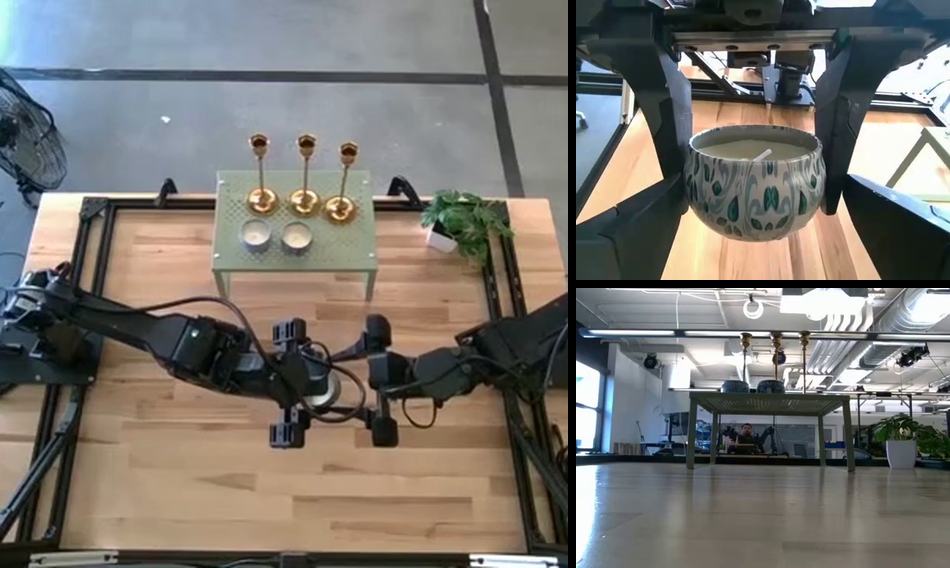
- What's the camera's distance to the patterned candle bowl at [756, 186]?
- 86 mm
- What's the camera's distance to point [832, 166]?
- 109 mm
- What's the camera's distance to point [597, 45]?
- 92 mm
